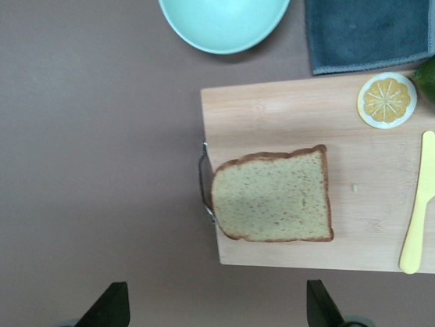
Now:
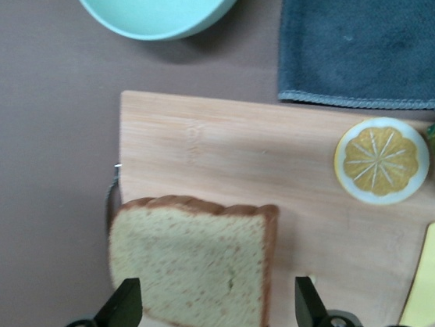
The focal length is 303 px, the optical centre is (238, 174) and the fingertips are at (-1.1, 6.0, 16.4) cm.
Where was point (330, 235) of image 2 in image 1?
[362, 155]
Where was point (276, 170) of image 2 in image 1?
[320, 121]
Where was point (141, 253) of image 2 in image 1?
[237, 197]
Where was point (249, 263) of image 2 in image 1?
[314, 184]
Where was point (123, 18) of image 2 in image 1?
[205, 40]
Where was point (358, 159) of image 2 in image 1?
[372, 102]
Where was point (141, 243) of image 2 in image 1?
[236, 190]
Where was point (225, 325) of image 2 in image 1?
[304, 230]
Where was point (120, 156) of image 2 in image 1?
[206, 136]
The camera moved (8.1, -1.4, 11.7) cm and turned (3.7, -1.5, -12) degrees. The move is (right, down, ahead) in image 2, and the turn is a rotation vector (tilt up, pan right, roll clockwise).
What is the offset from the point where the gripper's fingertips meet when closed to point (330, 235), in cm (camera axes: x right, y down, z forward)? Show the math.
Same point in image 1: (362, 155)
Lens distortion: small
Corrected for the turn = (362, 155) rotated by (-3.7, 1.5, 12) degrees = (371, 202)
Shift in x = 371 - 330 = 41 px
Pixels from centre = 371 - 238 = 133 px
Depth = (focal length * move right - pixels from centre * move ahead) / shift = (303 * 8.1 - 133 * 11.7) / 41 = (2454.3 - 1556.1) / 41 = 898.2 / 41 = 21.9 cm
Right of the camera = (x - centre x) * depth / focal length = (330 - 238) * 21.9 / 303 = 6.6 cm
Down from the camera = (y - centre y) * depth / focal length = (235 - 174) * 21.9 / 303 = 4.4 cm
From the fingertips = (right, down, depth) - fingertips = (6.6, 4.4, 21.9) - (-1.1, 6.0, 16.4) = (7.7, -1.6, 5.5) cm
Between the fingers? no
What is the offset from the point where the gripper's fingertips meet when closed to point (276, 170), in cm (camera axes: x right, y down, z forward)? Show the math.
Same point in image 1: (320, 121)
Lens distortion: small
Corrected for the turn = (320, 121) rotated by (-3.7, 1.5, 12) degrees = (335, 159)
Shift in x = 335 - 276 = 59 px
Pixels from centre = 335 - 238 = 97 px
Depth = (focal length * move right - pixels from centre * move ahead) / shift = (303 * 8.1 - 97 * 11.7) / 59 = (2454.3 - 1134.9) / 59 = 1319.4 / 59 = 22.4 cm
Right of the camera = (x - centre x) * depth / focal length = (276 - 238) * 22.4 / 303 = 2.8 cm
Down from the camera = (y - centre y) * depth / focal length = (170 - 174) * 22.4 / 303 = -0.3 cm
From the fingertips = (right, down, depth) - fingertips = (2.8, -0.3, 22.4) - (-1.1, 6.0, 16.4) = (3.9, -6.3, 6.0) cm
Between the fingers? no
